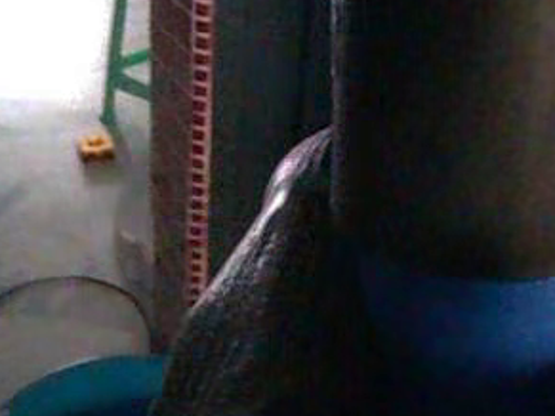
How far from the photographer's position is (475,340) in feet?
0.206

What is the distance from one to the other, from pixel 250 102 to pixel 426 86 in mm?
826

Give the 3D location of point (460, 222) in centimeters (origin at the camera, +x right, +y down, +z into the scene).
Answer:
(1.4, 0.1, 5.7)

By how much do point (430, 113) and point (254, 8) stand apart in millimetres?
786

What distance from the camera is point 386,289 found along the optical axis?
0.065 m

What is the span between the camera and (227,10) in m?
0.807

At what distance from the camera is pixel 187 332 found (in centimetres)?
6.8

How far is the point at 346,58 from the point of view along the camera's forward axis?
0.060 m

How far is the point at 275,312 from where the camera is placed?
63 millimetres

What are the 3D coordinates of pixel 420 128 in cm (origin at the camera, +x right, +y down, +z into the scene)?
(1.0, -0.6, 5.6)

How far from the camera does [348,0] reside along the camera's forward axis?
5.8cm

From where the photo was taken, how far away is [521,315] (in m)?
0.061

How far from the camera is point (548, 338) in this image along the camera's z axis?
63 millimetres

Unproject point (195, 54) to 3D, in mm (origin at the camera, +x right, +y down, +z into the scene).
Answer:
(-86, -163, 828)

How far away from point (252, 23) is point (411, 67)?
0.790 metres
